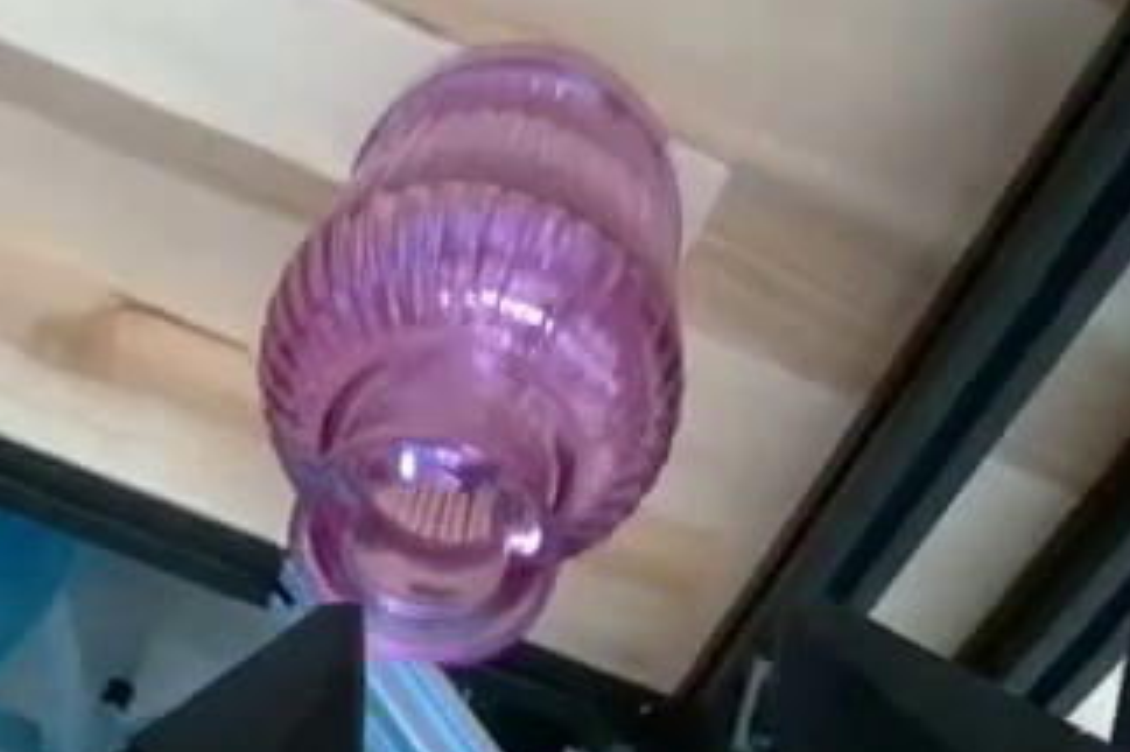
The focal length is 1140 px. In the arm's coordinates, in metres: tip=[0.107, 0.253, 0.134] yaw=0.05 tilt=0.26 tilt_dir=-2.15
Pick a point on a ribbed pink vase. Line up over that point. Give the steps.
Ribbed pink vase: at (474, 313)
Where the gripper would land: (633, 169)
Error right in the picture: about -0.017 m
Error up in the picture: about 0.014 m (as if seen from straight overhead; perspective puts the point's pixel below the landing spot)
Picture right, in the arm's axes = (cos(yaw), sin(yaw)) = (cos(0.05), sin(0.05)) = (0.999, 0.050)
Picture up, in the arm's axes = (-sin(yaw), cos(yaw)) = (-0.050, 0.999)
Move = error right * picture right + error up * picture up = -0.017 * (0.999, 0.050) + 0.014 * (-0.050, 0.999) = (-0.018, 0.013) m
Target = tip + move = (0.107, 0.253) + (-0.018, 0.013) = (0.089, 0.266) m
Distance to move = sqrt((-0.018)^2 + 0.013^2) = 0.022 m
Lined up already (within 0.02 m)? 0.022 >= 0.02, so no
